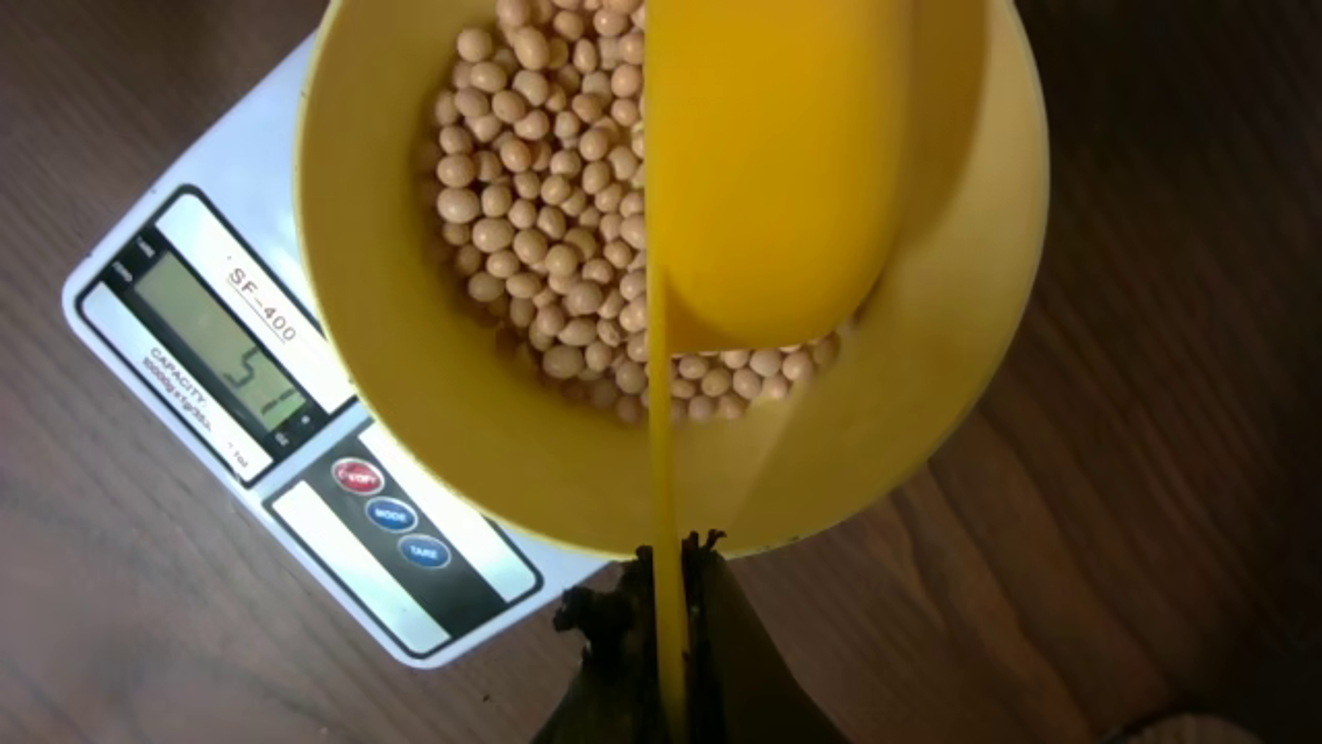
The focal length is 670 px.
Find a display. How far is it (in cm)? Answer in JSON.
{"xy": [168, 288], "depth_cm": 17.5}
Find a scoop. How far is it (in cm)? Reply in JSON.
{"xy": [777, 73], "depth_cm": 9.1}
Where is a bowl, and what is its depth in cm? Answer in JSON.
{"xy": [781, 468], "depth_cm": 13.5}
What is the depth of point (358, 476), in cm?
18.8
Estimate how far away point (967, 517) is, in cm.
20.9
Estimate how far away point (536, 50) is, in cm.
12.3
